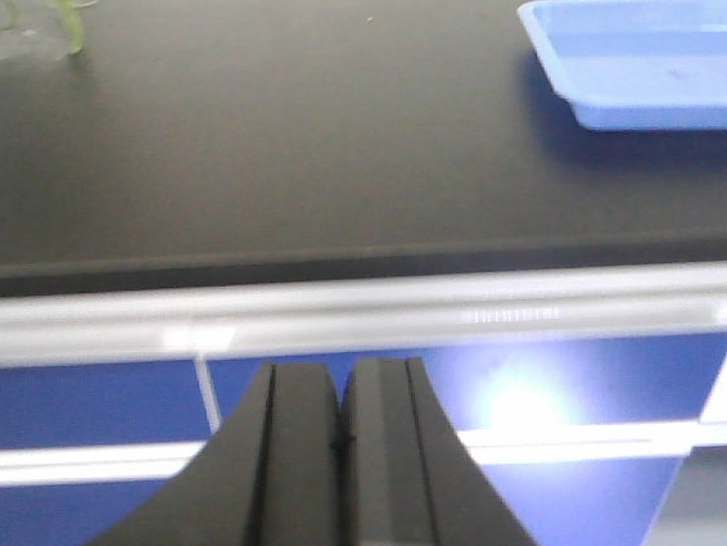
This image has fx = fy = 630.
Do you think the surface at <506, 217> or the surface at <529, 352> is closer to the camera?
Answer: Going with the surface at <506, 217>.
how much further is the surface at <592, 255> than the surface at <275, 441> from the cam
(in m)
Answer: Around 0.290 m deeper.
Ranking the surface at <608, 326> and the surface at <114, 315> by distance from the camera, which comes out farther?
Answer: That's the surface at <608, 326>.
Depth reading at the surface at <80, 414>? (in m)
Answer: Approximately 0.483 m.
